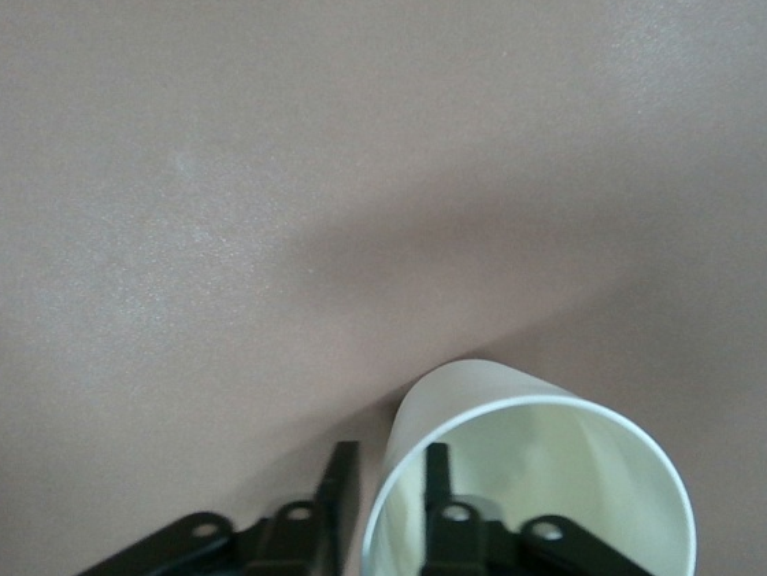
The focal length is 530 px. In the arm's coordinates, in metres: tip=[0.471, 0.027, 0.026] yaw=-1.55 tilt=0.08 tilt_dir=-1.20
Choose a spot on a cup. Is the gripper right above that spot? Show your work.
Cup: pixel (536, 450)
Where the gripper would land: (390, 492)
Offset right in the image ≈ 0.054 m
Offset up in the image ≈ 0.001 m
Image right, in the arm's axes = (cos(yaw), sin(yaw)) = (cos(-1.55), sin(-1.55)) = (0.021, -1.000)
Image up, in the arm's axes = (-sin(yaw), cos(yaw)) = (1.000, 0.021)
Move = offset right × image right + offset up × image up = 0.054 × (0.021, -1.000) + 0.001 × (1.000, 0.021) = (0.002, -0.054) m
Goal = tip + move = (0.471, 0.027) + (0.002, -0.054) = (0.473, -0.027) m
Distance to move = √(0.002² + (-0.054)²) = 0.054 m
Lined up (within 0.02 m)? 0.054 ≥ 0.02, so no
